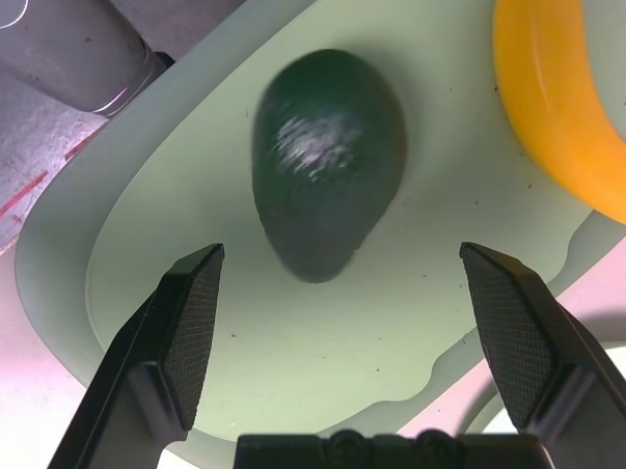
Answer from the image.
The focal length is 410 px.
### Is point x=494, y=66 more in the foreground than the avocado at pixel x=325, y=156? Return a boolean.
false

### Is point x=424, y=82 more in the foreground than point x=531, y=271? Return a boolean.
false

### Is point x=302, y=161 more in the foreground than point x=616, y=56? Return a boolean.
true

### Is point x=403, y=85 more in the foreground than point x=577, y=410? Return a boolean.
false

### Please give distance of the avocado at pixel x=325, y=156 from point x=403, y=85.
0.059m

